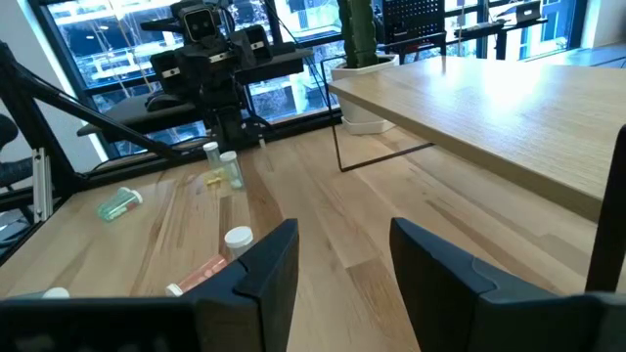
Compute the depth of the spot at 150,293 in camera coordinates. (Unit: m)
The spot at 150,293 sits about 0.345 m away.

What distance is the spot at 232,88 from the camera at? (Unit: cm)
66.3 cm from the camera.

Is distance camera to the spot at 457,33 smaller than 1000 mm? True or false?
false

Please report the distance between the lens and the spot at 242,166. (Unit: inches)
24.8 in, roughly.

